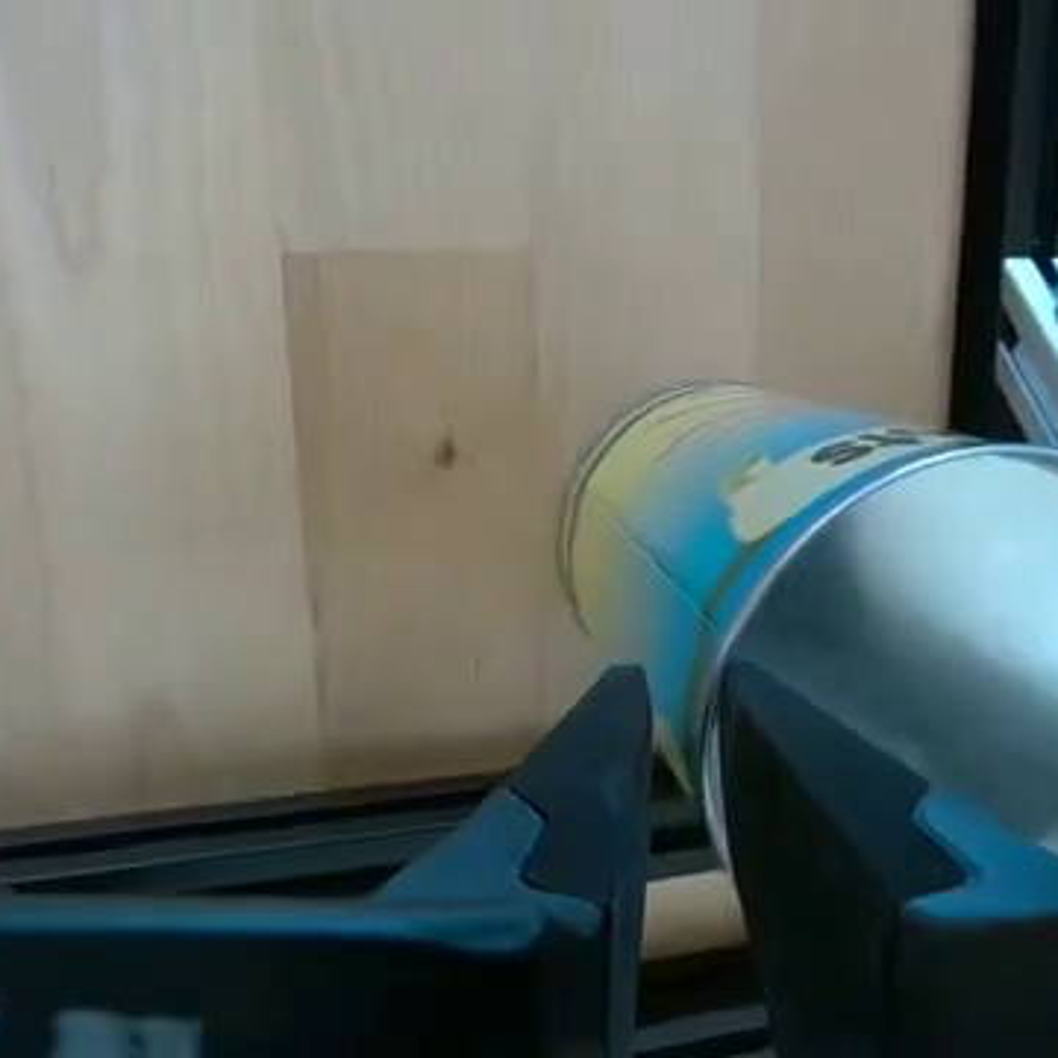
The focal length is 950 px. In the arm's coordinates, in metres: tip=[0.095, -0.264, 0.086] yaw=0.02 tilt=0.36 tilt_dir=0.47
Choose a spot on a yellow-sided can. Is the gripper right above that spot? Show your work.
Yellow-sided can: pixel (815, 515)
Where the gripper would land: (487, 544)
Error right in the image ≈ 0.020 m
Error up in the image ≈ 0.021 m
Image right, in the arm's axes = (cos(yaw), sin(yaw)) = (cos(0.02), sin(0.02)) = (1.000, 0.020)
Image up, in the arm's axes = (-sin(yaw), cos(yaw)) = (-0.020, 1.000)
Move = error right × image right + error up × image up = 0.020 × (1.000, 0.020) + 0.021 × (-0.020, 1.000) = (0.020, 0.021) m
Target = tip + move = (0.095, -0.264) + (0.020, 0.021) = (0.115, -0.243) m
Distance to move = √(0.020² + 0.021²) = 0.029 m
Lined up (within 0.02 m)? 0.029 ≥ 0.02, so no
